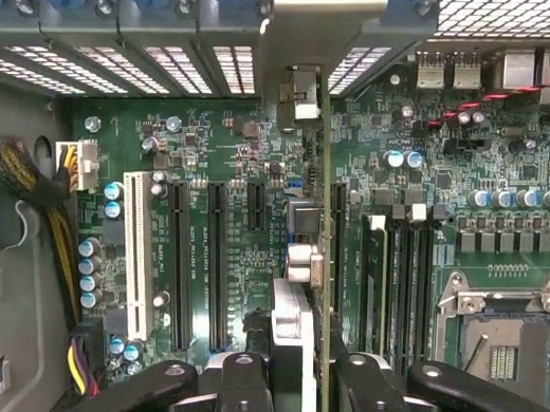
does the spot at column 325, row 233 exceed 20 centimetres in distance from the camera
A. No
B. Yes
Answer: A. No
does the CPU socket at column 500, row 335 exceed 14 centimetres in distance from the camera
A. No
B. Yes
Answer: B. Yes
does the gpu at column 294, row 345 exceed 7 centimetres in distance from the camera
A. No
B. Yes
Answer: B. Yes
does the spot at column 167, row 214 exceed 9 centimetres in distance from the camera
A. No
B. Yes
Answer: B. Yes
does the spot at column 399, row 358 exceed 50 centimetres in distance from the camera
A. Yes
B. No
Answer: B. No
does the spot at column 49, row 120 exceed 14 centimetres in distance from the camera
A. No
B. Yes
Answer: B. Yes
